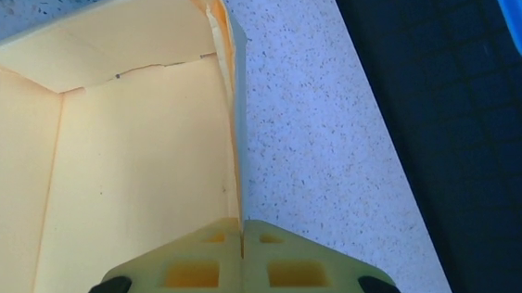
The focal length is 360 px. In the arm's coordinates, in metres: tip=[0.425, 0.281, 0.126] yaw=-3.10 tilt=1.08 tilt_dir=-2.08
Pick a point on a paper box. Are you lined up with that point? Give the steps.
Paper box: pixel (93, 141)
Spot straight below the gripper: (130, 242)
Error right in the picture ≈ -0.011 m
Error up in the picture ≈ 0.041 m
Picture right, in the arm's axes = (cos(yaw), sin(yaw)) = (cos(-3.10), sin(-3.10)) = (-0.999, -0.042)
Picture up, in the arm's axes = (-sin(yaw), cos(yaw)) = (0.042, -0.999)
Move = error right × picture right + error up × picture up = -0.011 × (-0.999, -0.042) + 0.041 × (0.042, -0.999) = (0.013, -0.040) m
Target = tip + move = (0.425, 0.281) + (0.013, -0.040) = (0.438, 0.241) m
Length of the move = √(0.013² + (-0.040)²) = 0.042 m
Lined up (within 0.02 m)? 0.042 ≥ 0.02, so no
